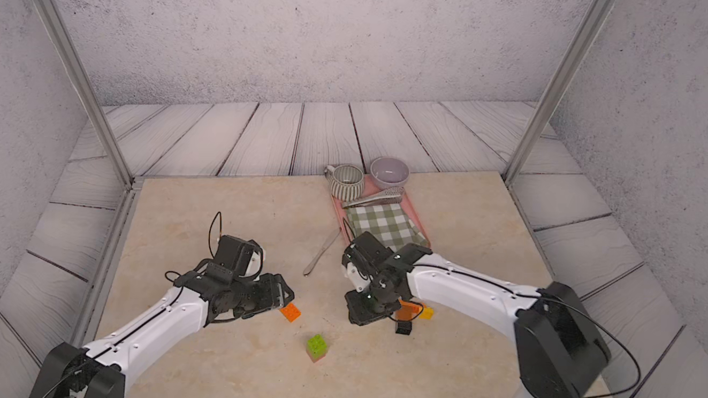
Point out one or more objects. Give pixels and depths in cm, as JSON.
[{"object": "small lime green brick", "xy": [317, 346], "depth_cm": 84.5}, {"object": "metal tongs", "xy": [384, 197], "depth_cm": 113.0}, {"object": "purple bowl", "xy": [387, 173], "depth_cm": 120.5}, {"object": "pink tray", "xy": [371, 191], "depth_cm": 118.6}, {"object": "ribbed grey cup", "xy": [347, 182], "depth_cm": 112.9}]
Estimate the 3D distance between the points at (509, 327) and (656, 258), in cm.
50.5
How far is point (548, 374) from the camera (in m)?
0.462
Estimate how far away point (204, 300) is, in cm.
59.7
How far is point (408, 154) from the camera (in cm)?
122.0
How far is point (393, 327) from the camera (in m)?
0.926
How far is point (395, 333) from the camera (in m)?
0.917
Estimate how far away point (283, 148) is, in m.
1.198
